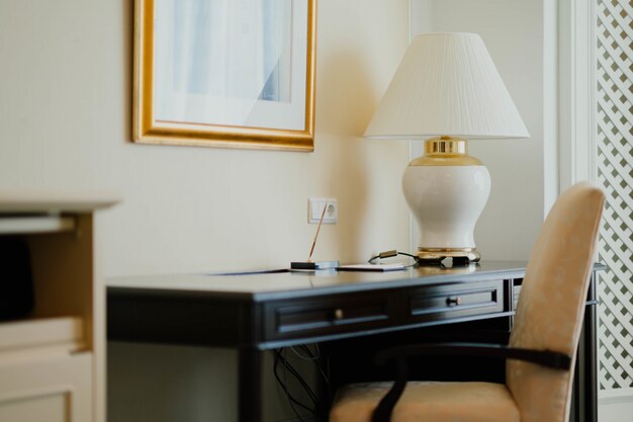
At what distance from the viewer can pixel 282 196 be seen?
9.65 feet

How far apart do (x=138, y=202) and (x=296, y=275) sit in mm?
465

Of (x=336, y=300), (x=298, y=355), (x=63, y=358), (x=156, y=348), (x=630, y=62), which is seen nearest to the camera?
(x=63, y=358)

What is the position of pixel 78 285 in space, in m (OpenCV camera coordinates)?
(-0.49, 0.15, 1.94)

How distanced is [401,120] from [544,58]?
0.78 metres

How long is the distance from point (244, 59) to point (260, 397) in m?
1.16

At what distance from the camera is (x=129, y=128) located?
2.47 meters

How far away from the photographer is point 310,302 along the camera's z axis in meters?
2.12

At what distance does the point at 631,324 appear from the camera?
3988 mm

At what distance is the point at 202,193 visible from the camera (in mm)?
2668

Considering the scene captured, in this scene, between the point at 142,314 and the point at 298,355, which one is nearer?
the point at 142,314

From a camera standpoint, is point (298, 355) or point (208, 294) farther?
point (298, 355)

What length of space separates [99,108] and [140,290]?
1.78ft

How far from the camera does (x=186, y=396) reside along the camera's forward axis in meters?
2.67

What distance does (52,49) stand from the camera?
229cm

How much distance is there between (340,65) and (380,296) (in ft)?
3.66

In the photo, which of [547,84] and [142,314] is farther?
[547,84]

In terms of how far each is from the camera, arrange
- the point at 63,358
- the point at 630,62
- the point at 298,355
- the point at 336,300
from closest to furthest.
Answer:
the point at 63,358 → the point at 336,300 → the point at 298,355 → the point at 630,62

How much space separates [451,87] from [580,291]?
38.1 inches

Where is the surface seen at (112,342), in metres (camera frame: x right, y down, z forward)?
(-0.54, 0.35, 2.51)

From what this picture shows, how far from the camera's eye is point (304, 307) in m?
2.11

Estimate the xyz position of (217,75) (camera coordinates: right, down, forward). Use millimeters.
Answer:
(-281, -386, 2688)

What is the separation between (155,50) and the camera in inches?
98.6
